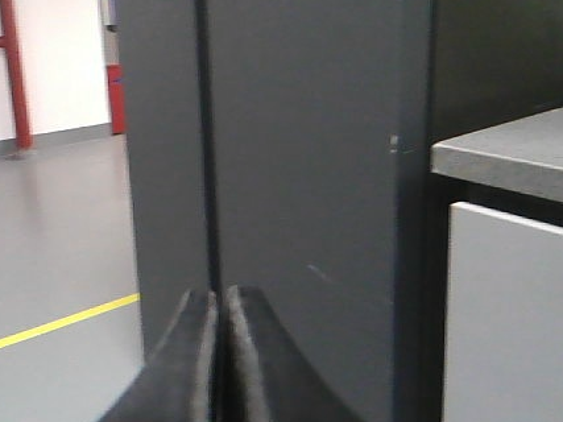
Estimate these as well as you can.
(1) Can you estimate how far the spot at <153, 228> is from the spot at <207, 141>? (in m) Digits only.
Solution: 0.37
(2) Looking at this photo, what's the depth of the spot at <153, 228>? (in m) Digits only.
Solution: 1.60
(3) At what distance from the camera does the spot at <207, 141> appear? (in m) Digits only.
Solution: 1.33
(4) What's the camera's distance to the spot at <380, 245>? (in m) Digits only.
Solution: 1.01
(5) Could you tell me how far apart the spot at <62, 251> and the spot at <380, 245> really are? (in m) Digits only.
Solution: 2.07
(6) Tell me the distance from the viewpoint to the spot at <264, 201>. (in m) Digits only.
Solution: 1.22
(7) Can you tell if the spot at <191, 20> is closer to the camera than the spot at <62, 251>? Reply YES or NO.
Solution: YES
(8) Would you say the spot at <408, 56> lies more than 0.55 m from where the camera is? Reply YES or NO.
Solution: YES
